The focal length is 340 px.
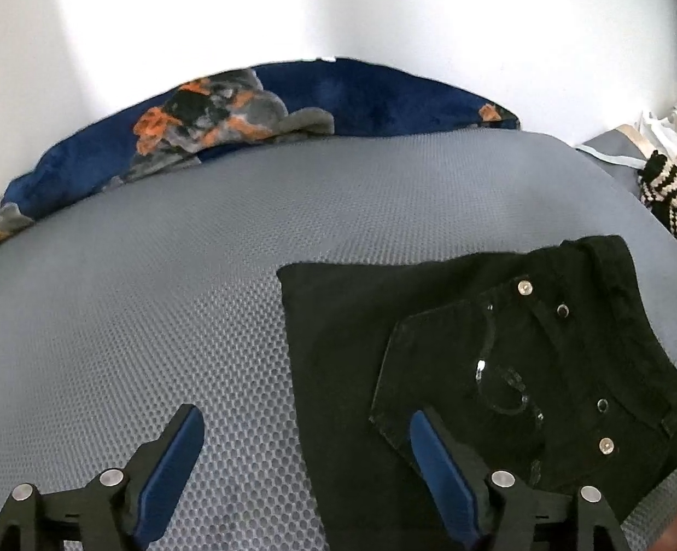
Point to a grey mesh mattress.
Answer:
(128, 321)

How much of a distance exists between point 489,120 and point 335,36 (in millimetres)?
294

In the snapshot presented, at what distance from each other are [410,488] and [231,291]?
7.55 inches

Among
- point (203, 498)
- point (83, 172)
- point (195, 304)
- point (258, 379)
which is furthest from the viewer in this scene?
point (83, 172)

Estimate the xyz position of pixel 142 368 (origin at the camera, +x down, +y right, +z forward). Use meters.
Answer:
(0.063, -0.140, 0.202)

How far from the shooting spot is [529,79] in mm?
531

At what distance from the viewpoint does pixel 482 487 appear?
0.066 m

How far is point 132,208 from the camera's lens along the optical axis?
0.374 m

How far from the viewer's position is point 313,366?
185 millimetres

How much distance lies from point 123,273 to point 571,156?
2.292 feet

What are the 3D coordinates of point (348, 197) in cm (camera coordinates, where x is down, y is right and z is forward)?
(-8.0, 1.1, 34.1)

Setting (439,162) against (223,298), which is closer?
(223,298)

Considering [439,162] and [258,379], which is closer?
[258,379]

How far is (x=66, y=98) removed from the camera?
1.213 feet

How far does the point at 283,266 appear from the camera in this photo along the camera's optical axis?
0.822 feet

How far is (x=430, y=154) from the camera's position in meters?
0.425

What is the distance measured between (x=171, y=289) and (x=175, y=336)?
0.054m

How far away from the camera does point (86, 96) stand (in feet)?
1.261

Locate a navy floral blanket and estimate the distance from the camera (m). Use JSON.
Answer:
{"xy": [249, 108], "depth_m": 0.411}
